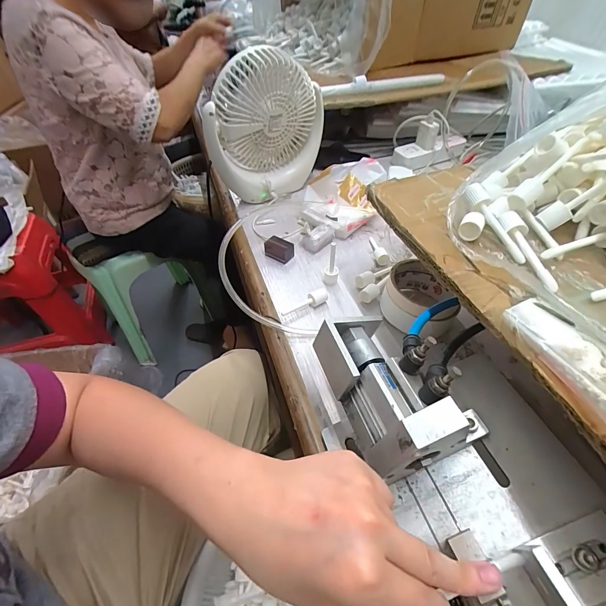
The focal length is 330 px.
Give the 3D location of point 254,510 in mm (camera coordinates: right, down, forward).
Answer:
(-26, 110, 174)

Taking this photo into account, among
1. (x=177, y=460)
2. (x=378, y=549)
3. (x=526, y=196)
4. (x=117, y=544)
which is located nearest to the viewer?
(x=378, y=549)

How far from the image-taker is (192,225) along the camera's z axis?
85.8cm

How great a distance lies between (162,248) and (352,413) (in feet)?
2.70

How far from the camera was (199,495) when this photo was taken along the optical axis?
19.0cm

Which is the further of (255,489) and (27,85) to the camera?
(27,85)

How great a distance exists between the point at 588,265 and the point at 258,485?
11.34 inches

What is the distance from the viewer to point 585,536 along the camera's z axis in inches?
7.89

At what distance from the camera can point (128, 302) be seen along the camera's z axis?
40.10 inches

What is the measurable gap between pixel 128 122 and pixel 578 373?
755 mm

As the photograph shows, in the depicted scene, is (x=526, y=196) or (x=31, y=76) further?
(x=31, y=76)

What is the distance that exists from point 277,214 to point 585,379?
1.533 ft

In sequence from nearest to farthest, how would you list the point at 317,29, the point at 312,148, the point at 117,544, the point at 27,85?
the point at 117,544 < the point at 312,148 < the point at 27,85 < the point at 317,29

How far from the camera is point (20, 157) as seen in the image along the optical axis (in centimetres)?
131.1

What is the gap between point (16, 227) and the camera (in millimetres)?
981

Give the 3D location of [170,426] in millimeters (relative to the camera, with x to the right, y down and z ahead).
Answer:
(-96, 89, 237)

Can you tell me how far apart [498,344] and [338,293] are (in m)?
0.20

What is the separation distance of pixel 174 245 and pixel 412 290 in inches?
27.72

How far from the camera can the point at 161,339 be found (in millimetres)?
1505

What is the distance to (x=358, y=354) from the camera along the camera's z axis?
10.90 inches

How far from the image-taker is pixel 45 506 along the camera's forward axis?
339 mm

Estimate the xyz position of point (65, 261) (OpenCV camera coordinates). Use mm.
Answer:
(-920, -161, 1266)

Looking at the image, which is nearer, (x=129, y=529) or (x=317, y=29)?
(x=129, y=529)
